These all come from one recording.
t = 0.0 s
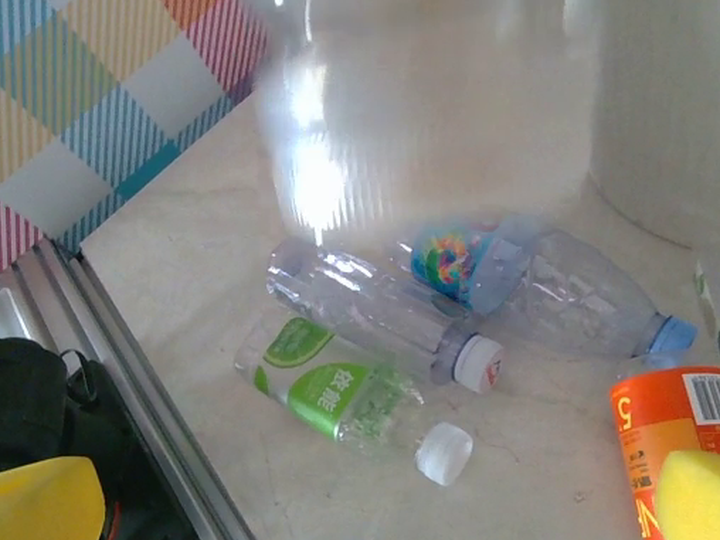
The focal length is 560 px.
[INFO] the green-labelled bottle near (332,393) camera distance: 33.0 centimeters.
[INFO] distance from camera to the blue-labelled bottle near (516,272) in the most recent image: 32.8 centimeters.
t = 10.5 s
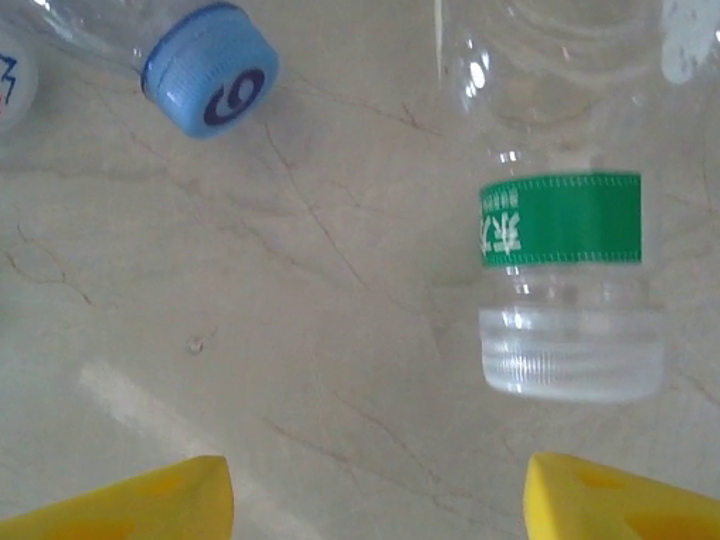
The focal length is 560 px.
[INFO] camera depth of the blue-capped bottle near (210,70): 12.8 centimeters.
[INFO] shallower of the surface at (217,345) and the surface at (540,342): The surface at (540,342).
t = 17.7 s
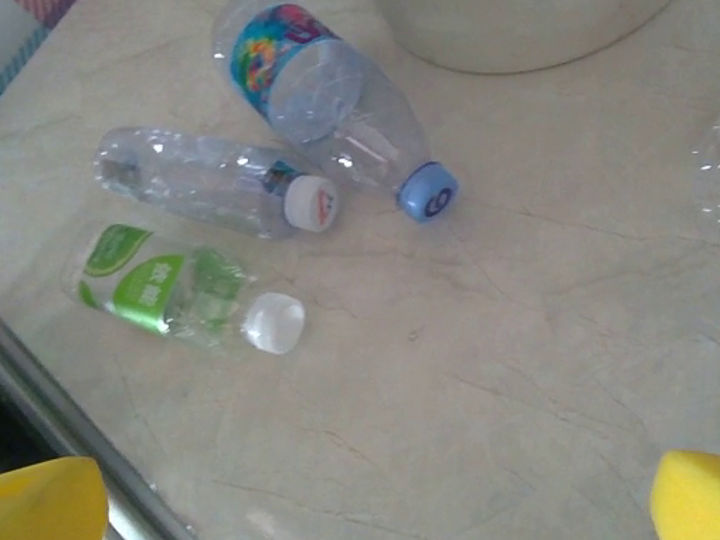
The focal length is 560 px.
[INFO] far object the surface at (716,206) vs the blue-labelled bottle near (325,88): The blue-labelled bottle near (325,88).
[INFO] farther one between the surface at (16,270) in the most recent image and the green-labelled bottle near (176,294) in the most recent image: The surface at (16,270) in the most recent image.
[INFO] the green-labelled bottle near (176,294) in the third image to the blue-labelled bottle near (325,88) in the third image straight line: 14.3 centimeters.
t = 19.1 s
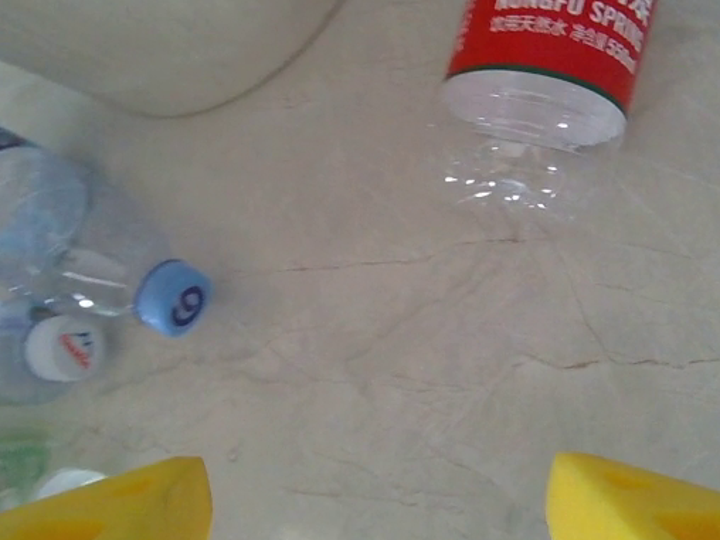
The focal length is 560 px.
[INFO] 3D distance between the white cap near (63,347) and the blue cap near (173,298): 7.2 centimeters.
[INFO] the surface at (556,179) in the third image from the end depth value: 11.3 centimeters.
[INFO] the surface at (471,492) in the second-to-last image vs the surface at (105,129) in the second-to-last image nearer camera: The surface at (471,492) in the second-to-last image.
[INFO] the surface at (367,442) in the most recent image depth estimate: 23.4 centimeters.
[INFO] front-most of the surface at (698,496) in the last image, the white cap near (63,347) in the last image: The surface at (698,496) in the last image.
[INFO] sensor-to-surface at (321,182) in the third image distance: 32.1 centimeters.
